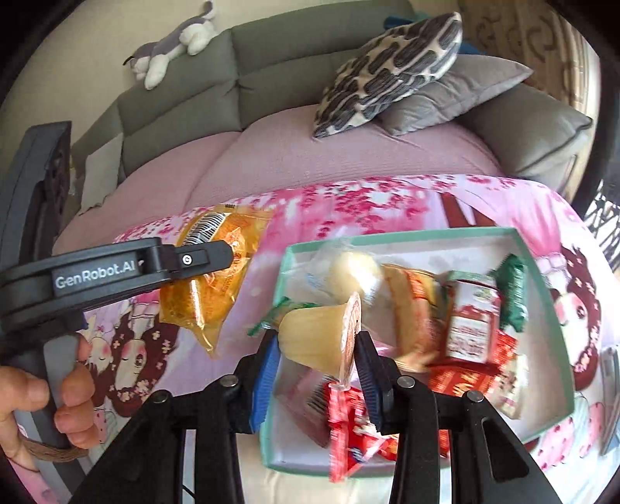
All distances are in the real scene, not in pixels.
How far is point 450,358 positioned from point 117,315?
1.508 ft

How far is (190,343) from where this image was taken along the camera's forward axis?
0.26 metres

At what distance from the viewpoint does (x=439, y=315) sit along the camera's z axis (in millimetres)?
178

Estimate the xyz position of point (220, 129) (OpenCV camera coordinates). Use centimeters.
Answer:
(-39.1, -59.8, 80.1)

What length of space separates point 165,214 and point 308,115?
0.48 metres

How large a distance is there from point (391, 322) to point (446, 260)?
10.7cm

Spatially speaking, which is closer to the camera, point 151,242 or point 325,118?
point 151,242

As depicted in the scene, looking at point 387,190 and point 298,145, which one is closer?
point 387,190

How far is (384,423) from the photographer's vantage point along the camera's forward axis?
65 millimetres

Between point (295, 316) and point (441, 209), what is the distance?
0.886ft

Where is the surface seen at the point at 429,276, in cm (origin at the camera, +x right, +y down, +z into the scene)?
(10.9, 0.3, 20.7)

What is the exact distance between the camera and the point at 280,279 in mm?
245

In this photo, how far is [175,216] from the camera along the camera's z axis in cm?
44.2

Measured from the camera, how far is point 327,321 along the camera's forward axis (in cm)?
11.3

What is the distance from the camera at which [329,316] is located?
0.11 meters

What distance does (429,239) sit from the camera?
24.7 cm

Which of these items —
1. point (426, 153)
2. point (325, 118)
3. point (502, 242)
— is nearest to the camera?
point (502, 242)

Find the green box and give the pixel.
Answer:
(551, 335)

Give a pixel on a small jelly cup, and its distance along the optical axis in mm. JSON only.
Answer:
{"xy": [322, 342], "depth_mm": 111}
